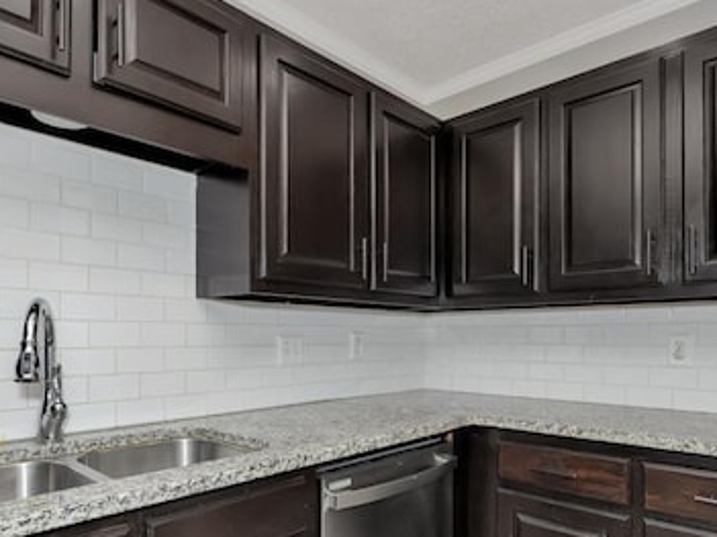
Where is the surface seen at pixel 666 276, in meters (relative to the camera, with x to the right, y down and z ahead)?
(1.06, 0.04, 1.93)

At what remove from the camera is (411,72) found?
2.66 m

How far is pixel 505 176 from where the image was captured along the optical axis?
2358 mm

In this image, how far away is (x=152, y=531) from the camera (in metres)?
1.09

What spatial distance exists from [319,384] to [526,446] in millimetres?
927

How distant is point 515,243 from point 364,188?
2.20 ft

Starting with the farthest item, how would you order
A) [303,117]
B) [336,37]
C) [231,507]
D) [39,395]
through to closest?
[336,37], [303,117], [39,395], [231,507]

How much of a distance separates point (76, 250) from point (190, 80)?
620 mm

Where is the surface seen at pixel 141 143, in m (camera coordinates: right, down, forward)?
(-0.65, -0.36, 1.64)

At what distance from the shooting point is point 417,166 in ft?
8.01

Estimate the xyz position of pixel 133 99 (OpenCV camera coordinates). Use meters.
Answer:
(-0.59, -0.44, 1.45)

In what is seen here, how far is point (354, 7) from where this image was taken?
6.99ft

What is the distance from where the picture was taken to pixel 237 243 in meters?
1.79

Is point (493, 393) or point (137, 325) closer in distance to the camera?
point (137, 325)

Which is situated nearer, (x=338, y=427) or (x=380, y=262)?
(x=338, y=427)

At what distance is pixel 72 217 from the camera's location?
1.66 meters

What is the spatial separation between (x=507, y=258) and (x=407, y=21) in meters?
1.01

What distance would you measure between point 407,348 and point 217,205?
144 centimetres

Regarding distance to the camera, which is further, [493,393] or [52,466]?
[493,393]

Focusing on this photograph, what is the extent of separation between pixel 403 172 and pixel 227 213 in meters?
0.84

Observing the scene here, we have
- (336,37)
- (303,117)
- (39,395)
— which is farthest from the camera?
(336,37)

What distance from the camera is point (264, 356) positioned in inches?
86.5

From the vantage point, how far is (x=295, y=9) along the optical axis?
215 cm
